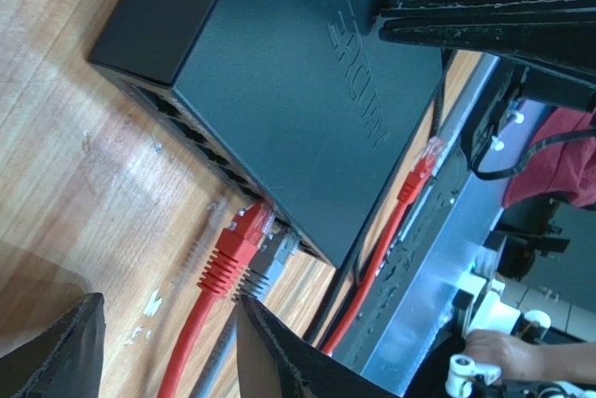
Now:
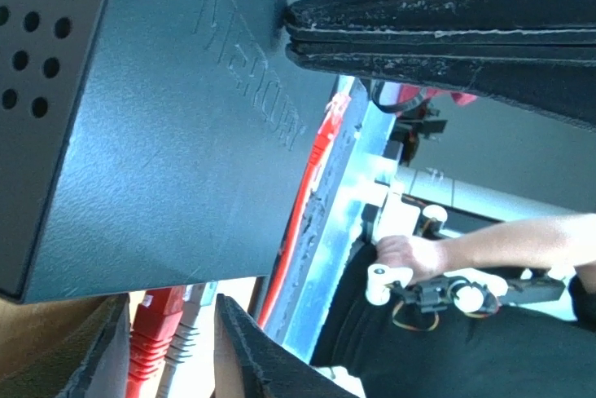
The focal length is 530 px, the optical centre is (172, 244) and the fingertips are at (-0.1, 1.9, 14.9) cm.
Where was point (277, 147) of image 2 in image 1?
[362, 134]
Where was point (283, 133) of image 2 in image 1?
[369, 125]
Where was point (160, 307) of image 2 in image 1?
[242, 231]
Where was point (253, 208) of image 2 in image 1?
[335, 174]
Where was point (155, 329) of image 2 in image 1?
[235, 248]
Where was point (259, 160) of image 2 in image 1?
[345, 133]
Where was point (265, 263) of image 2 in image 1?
[340, 243]
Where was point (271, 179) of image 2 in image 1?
[353, 161]
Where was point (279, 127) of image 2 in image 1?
[366, 116]
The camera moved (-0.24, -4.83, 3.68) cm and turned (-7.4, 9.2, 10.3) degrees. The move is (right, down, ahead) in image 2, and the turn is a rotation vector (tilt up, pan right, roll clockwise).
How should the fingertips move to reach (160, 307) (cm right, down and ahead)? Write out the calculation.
Match in image 1: (242, 231)
Lens distortion: small
Without the rotation = (242, 231) rotated by (7.4, -9.2, -10.3) degrees = (148, 158)
Shift in y = 158 − 307 = -149 px
Pixels from centre = 158 − 244 = -86 px
Depth = (focal length × move down − pixels from centre × move ahead) / shift = (530 × (-4.83) − (-86) × 3.68) / (-149) = (-2559.9 − (-316.48)) / (-149) = -2243.42 / (-149) = 15.1 cm
Right of the camera = (x − centre x) × depth / focal length = (160 − 172) × 15.1 / 530 = -0.3 cm
Down from the camera = (y − centre y) × depth / focal length = (307 − 244) × 15.1 / 530 = 1.8 cm
From the fingertips = (right, down, depth) − fingertips = (-0.3, 1.8, 15.1) − (-0.1, 1.9, 14.9) = (-0.2, -0.1, 0.2) cm
Between the fingers? yes
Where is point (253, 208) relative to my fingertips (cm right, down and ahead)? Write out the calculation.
Match in image 1: (335, 174)
Lens distortion: small
Without the rotation = (335, 174) rotated by (7.4, -9.2, -10.3) degrees = (228, 86)
Shift in y = 86 − 208 = -122 px
Pixels from centre = 86 − 244 = -158 px
Depth = (focal length × move down − pixels from centre × move ahead) / shift = (530 × (-4.83) − (-158) × 3.68) / (-122) = (-2559.9 − (-581.44)) / (-122) = -1978.46 / (-122) = 16.2 cm
Right of the camera = (x − centre x) × depth / focal length = (253 − 172) × 16.2 / 530 = 2.5 cm
Down from the camera = (y − centre y) × depth / focal length = (208 − 244) × 16.2 / 530 = -1.1 cm
From the fingertips = (right, down, depth) − fingertips = (2.5, -1.1, 16.2) − (-0.1, 1.9, 14.9) = (2.6, -3.0, 1.3) cm
Between the fingers? no
